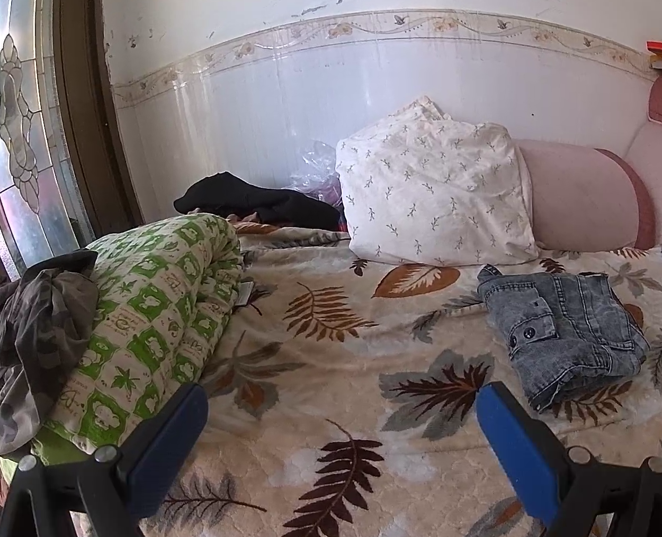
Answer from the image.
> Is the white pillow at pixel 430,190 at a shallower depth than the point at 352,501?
No
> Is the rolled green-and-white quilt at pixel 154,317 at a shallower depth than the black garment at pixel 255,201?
Yes
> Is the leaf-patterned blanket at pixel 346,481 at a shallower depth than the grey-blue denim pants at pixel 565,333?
Yes
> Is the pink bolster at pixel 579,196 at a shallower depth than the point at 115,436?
No
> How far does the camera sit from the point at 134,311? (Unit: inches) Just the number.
11.1
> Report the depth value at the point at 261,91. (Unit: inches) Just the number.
34.2
